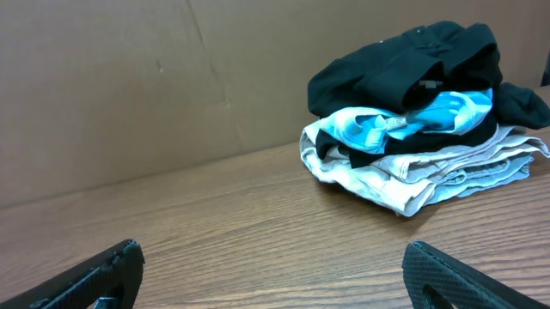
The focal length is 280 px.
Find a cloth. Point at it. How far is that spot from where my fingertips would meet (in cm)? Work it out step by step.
Where the fingertips would meet: at (271, 255), depth ≈ 9.5 cm
Cloth: at (362, 127), depth ≈ 32.8 cm
Forward = object depth − fingertip depth = 32.8 − 9.5 = 23.3 cm
Right of the fingertips ≈ 10.6 cm
Down from the fingertips ≈ -6.5 cm
Straight-line distance = √(forward² + right² + down²) = √(23.3² + 10.6² + (-6.5)²) = 26.4 cm
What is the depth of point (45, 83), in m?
0.567
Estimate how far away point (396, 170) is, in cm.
33.2
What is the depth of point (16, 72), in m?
0.557
